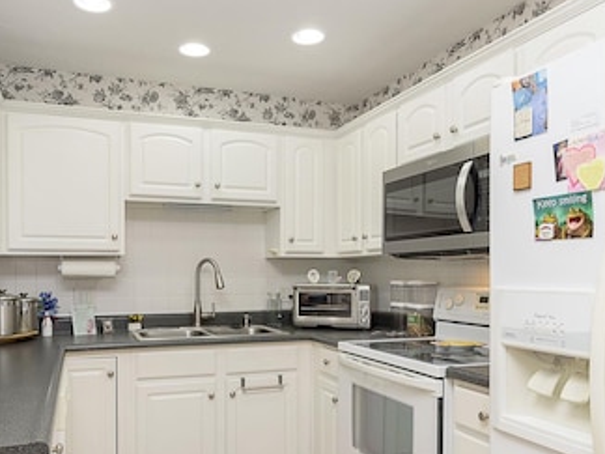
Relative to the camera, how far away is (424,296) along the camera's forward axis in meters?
2.75

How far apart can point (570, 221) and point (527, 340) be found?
0.32 meters

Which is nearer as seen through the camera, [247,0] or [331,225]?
[247,0]

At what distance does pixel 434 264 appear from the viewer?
2.83 metres

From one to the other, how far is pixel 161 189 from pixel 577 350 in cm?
223

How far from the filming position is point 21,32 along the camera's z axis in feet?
8.22

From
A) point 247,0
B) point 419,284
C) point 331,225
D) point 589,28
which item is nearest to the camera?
point 589,28

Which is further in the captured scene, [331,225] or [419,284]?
[331,225]

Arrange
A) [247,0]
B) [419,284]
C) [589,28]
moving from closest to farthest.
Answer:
[589,28]
[247,0]
[419,284]

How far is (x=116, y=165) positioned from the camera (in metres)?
2.83

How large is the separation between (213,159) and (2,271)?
1319mm

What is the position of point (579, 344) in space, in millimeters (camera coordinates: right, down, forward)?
(633, 275, 1251)

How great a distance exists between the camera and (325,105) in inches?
146

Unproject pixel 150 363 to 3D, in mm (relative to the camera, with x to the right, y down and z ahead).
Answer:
(-745, 666, 2486)

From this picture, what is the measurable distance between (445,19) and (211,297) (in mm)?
1979

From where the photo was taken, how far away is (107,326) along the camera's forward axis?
2.93 metres

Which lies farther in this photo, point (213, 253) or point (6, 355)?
point (213, 253)

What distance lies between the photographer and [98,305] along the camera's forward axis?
117 inches

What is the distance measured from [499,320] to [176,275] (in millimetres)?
2152

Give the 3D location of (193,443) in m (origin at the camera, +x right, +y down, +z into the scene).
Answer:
(-0.55, 1.08, 2.54)

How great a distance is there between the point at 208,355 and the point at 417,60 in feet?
6.36

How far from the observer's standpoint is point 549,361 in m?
1.46

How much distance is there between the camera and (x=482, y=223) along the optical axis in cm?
200
